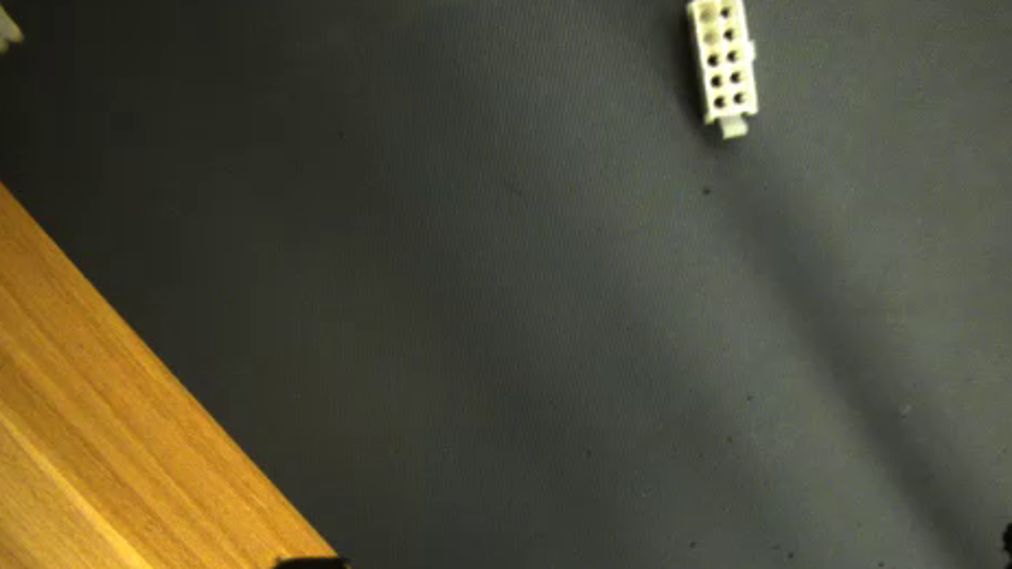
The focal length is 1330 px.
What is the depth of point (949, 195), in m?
0.272
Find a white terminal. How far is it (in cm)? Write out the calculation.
Position in the image: (726, 53)
Opposite edges: (697, 60), (754, 51)
Size in pixels = sqrt((754 - 697)**2 + (60 - 51)**2) = 58 px
True size ~ 1.1 cm
Depth = focal length * true size / size in pixels = 1330 * 1.1 / 58 = 25.2 cm
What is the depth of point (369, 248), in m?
0.278
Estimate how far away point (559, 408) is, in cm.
28.6
